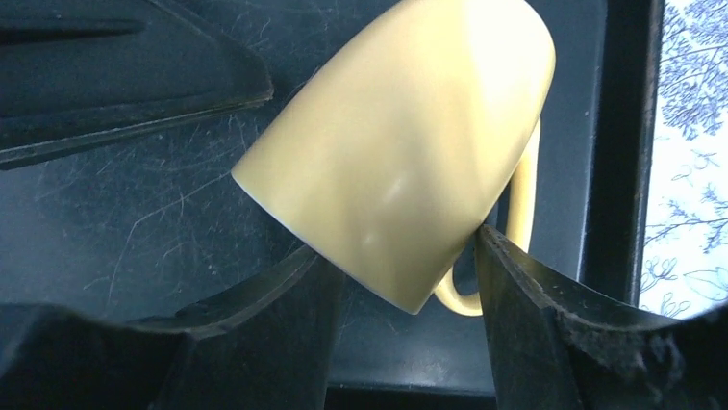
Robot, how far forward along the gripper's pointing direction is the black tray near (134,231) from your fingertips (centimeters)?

Close to 2.3 centimeters.

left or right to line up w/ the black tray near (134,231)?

Looks like left.

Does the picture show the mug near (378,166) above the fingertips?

Yes.

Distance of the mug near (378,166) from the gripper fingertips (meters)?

Approximately 0.045 meters.

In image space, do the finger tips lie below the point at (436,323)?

No.

